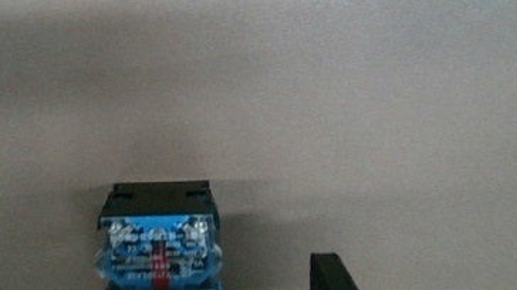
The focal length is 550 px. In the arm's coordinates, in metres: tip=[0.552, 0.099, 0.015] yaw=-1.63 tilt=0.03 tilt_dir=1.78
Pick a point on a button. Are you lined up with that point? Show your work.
Button: pixel (156, 267)
Spot straight below the gripper: (149, 265)
Offset right in the picture ≈ 0.004 m
Offset up in the picture ≈ 0.005 m
Picture right, in the arm's axes = (cos(yaw), sin(yaw)) = (cos(-1.63), sin(-1.63)) = (-0.059, -0.998)
Picture up, in the arm's axes = (-sin(yaw), cos(yaw)) = (0.998, -0.059)
Move = offset right × picture right + offset up × picture up = 0.004 × (-0.059, -0.998) + 0.005 × (0.998, -0.059) = (0.005, -0.004) m
New position = tip + move = (0.552, 0.099) + (0.005, -0.004) = (0.557, 0.095) m
Distance to move = √(0.005² + (-0.004)²) = 0.006 m
Lined up (within 0.02 m)? 0.006 < 0.02, so yes
